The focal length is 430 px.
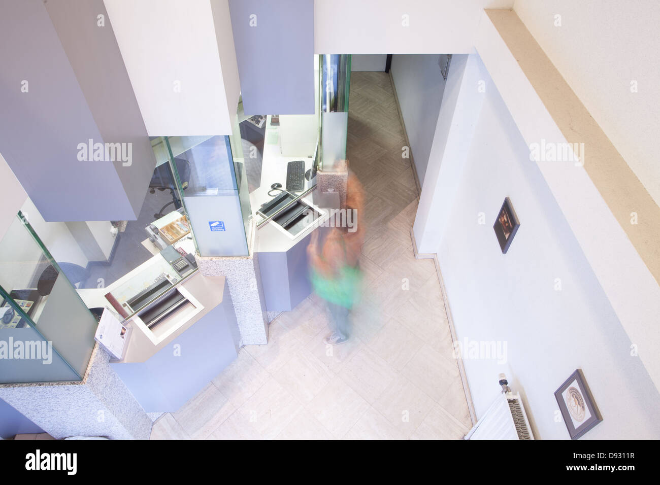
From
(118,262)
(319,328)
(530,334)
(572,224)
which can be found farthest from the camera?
(319,328)

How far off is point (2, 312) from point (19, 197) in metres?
0.70

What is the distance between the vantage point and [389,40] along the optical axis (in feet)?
11.3

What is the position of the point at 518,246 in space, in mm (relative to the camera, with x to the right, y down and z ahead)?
(1433, 33, 3246)

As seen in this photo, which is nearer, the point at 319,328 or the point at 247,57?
the point at 247,57

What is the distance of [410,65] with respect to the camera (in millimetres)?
7305

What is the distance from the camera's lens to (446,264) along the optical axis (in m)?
5.09

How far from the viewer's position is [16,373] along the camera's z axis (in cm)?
291

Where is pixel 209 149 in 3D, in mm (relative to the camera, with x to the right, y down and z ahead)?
(-883, -679, 3123)

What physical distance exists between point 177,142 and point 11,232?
3.83ft

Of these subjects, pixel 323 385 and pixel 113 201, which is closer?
pixel 113 201

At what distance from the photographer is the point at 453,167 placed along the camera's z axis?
4.51m

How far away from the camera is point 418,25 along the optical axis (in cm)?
341

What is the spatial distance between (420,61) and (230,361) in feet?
17.3

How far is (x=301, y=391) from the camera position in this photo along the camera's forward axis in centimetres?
428

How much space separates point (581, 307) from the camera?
2.46m

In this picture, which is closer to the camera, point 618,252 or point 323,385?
point 618,252

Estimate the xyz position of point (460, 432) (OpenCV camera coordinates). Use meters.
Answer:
(1.23, 1.80, 4.02)

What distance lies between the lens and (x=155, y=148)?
3102mm

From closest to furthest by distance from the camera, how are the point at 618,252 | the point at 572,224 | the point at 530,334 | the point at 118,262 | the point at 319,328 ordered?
the point at 618,252, the point at 572,224, the point at 530,334, the point at 118,262, the point at 319,328

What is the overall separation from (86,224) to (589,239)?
12.0 ft

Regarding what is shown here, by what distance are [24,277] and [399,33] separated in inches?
125
